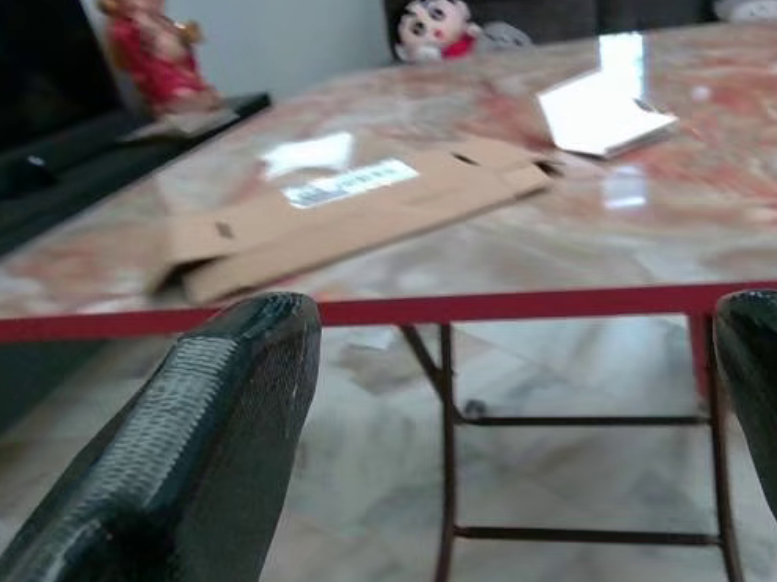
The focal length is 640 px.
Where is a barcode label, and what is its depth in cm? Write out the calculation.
Position in the image: (383, 173)
Endpoints: (290, 200), (409, 166)
Size in pixels = sqrt((409 - 290)**2 + (200 - 166)**2) = 124 px
True size ~ 10.2 cm
Depth = focal length * true size / size in pixels = 640 * 10.2 / 124 = 52.6 cm
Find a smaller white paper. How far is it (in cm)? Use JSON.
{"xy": [594, 113], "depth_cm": 56.0}
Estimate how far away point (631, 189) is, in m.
0.447
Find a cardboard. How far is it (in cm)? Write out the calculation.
Position in the image: (297, 228)
Endpoints: (153, 270), (539, 163)
Size in pixels = sqrt((539 - 153)**2 + (270 - 163)**2) = 401 px
True size ~ 28.3 cm
Depth = focal length * true size / size in pixels = 640 * 28.3 / 401 = 45.2 cm
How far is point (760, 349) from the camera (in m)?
0.085
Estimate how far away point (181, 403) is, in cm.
6.3
